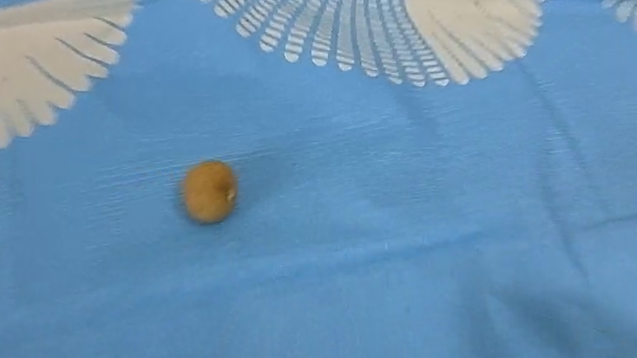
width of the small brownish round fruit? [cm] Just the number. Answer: 2.6
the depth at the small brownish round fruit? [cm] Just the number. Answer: 28.0
